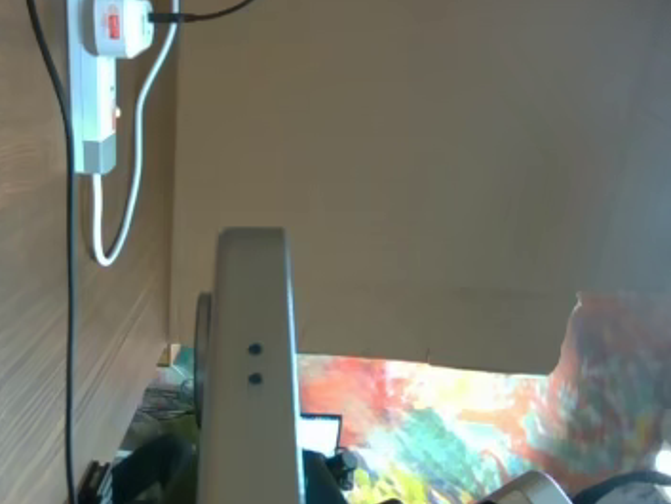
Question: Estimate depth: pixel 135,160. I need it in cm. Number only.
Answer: 67.3

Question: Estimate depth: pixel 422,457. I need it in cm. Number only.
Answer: 299.1

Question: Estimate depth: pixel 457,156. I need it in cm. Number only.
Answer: 93.1

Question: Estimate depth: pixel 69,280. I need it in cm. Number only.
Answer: 49.7

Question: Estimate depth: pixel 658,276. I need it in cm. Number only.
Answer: 103.0

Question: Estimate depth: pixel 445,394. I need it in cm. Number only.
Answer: 288.5

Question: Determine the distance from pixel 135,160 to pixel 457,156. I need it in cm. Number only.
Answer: 47.5

